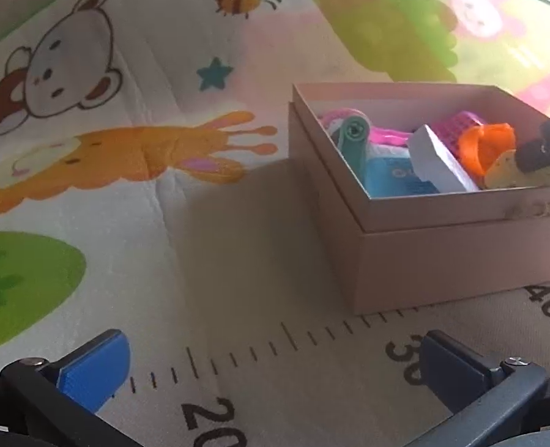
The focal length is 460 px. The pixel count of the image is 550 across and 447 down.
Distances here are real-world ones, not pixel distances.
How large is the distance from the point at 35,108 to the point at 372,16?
0.481 meters

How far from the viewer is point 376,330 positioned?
0.224 m

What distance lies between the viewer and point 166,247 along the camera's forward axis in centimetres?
28.8

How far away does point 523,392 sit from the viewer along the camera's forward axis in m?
0.080

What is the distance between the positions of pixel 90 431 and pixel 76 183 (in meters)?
0.319

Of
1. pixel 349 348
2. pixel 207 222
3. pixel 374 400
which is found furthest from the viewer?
pixel 207 222

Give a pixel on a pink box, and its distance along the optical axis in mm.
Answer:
[486,241], 217 mm

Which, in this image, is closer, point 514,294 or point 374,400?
point 374,400

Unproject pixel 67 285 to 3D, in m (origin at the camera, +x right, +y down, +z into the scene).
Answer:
(-0.124, 0.037, 0.253)

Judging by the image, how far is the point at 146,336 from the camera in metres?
0.222

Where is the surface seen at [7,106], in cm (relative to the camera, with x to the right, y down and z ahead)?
(-40.8, -17.9, 59.7)

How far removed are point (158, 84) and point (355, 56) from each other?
0.808 feet

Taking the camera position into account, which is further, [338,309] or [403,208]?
[338,309]

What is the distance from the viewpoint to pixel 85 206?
327mm

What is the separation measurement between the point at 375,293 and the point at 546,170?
0.125 metres

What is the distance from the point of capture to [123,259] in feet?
0.906

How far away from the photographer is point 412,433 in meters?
0.173

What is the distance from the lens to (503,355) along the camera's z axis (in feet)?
0.670
